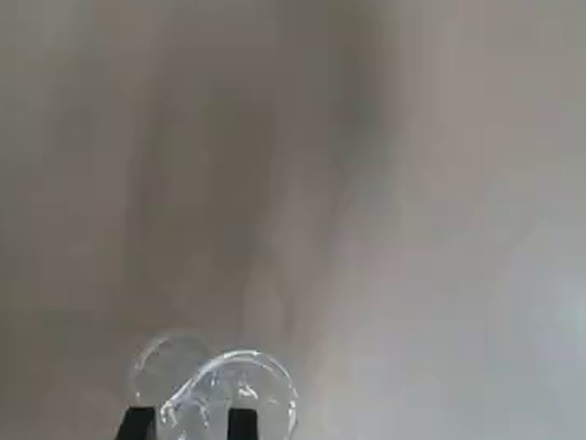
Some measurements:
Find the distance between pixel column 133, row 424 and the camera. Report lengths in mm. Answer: 135 millimeters.
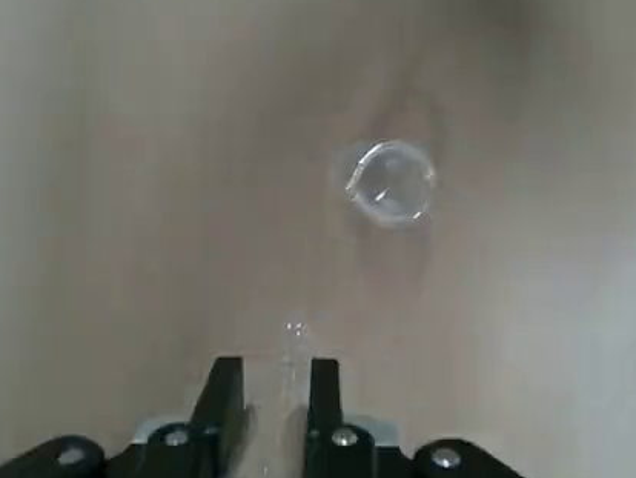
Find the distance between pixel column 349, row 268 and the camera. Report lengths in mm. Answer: 417 millimeters.
